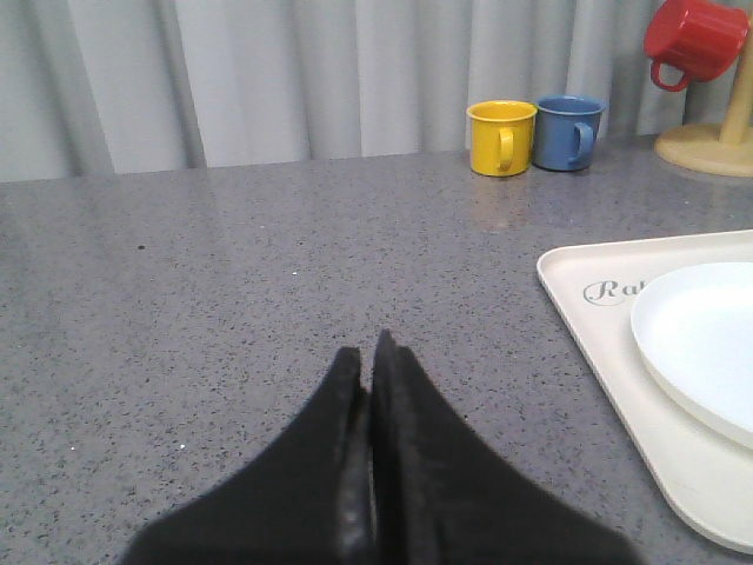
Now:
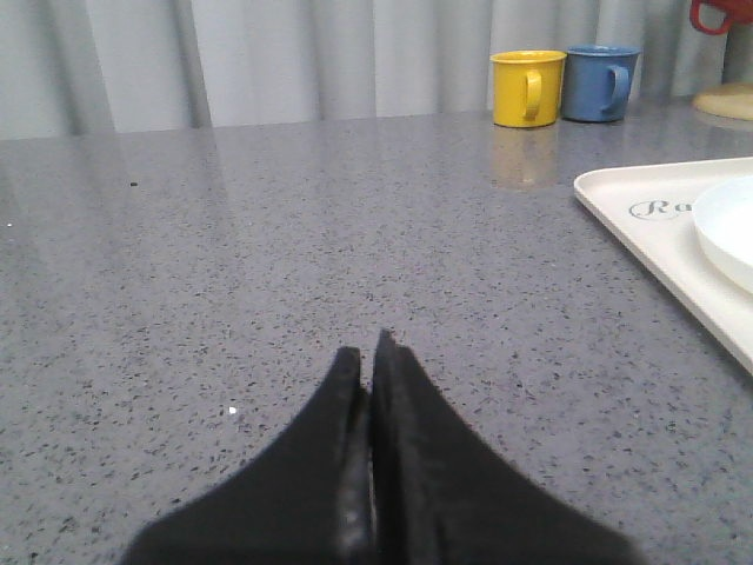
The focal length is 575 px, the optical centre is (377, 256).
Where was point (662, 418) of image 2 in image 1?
hidden
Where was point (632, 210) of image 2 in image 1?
[585, 292]
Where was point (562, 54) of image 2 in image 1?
[533, 109]
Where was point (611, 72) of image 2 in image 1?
[577, 129]
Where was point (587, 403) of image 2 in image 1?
hidden
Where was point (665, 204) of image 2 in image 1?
[615, 285]
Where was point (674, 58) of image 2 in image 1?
[640, 99]
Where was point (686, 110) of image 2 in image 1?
[647, 154]
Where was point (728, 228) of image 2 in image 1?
[663, 322]
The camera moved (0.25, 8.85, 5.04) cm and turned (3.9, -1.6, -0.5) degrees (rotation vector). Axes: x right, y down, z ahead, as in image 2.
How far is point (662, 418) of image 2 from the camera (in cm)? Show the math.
Match in image 1: hidden, so can't triangulate
Depth ≈ 21.0 cm
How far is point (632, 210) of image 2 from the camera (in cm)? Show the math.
Match in image 1: (585, 292)
Lens distortion: small
Corrected for the turn = (585, 292) rotated by (-3.9, 1.6, 0.5) degrees = (604, 334)
Disparity in y = 334 - 210 = 124 px
Pixels from centre = 334 - 256 = 78 px
Depth = (focal length × move down - pixels from centre × move ahead) / disparity = (575 × 8.85 - 78 × 5.04) / 124 = (5088.75 - 393.12) / 124 = 4695.63 / 124 = 37.9 cm
